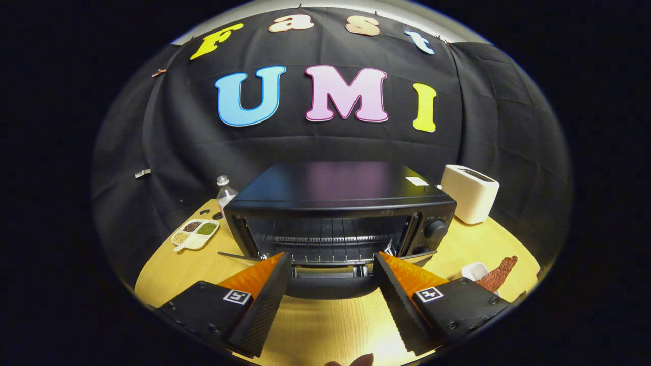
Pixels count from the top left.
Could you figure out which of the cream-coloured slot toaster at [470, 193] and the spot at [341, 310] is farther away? The cream-coloured slot toaster at [470, 193].
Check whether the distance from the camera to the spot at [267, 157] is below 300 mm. No.
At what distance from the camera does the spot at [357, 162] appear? About 378 mm.
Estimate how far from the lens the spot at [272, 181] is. About 269 mm.
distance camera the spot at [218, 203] About 335 mm.
